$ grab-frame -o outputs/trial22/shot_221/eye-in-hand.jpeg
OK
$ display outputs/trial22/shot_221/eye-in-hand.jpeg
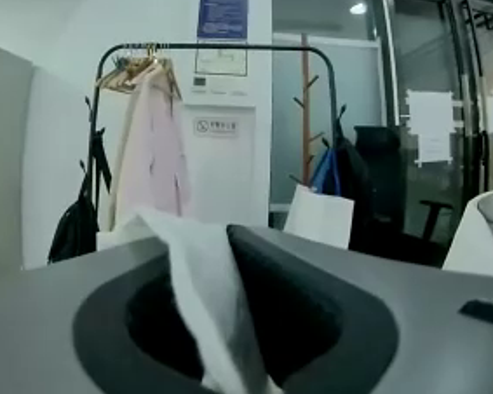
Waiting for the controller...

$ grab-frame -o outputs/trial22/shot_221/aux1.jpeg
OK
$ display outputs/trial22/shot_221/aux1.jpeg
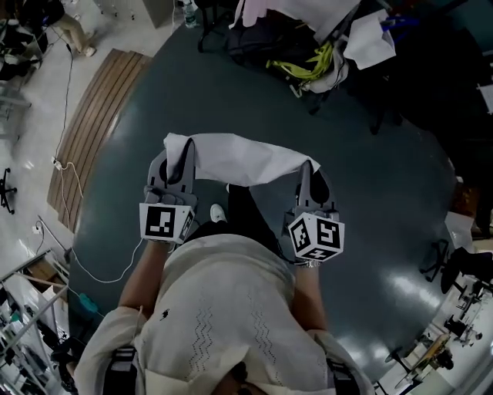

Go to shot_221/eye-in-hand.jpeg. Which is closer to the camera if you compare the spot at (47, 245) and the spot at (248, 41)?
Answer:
the spot at (248, 41)
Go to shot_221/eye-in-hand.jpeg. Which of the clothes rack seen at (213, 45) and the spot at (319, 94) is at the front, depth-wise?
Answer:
the clothes rack seen at (213, 45)
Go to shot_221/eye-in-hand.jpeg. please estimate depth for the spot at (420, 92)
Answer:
roughly 1.79 m
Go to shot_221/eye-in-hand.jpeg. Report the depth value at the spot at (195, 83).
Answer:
roughly 1.35 m
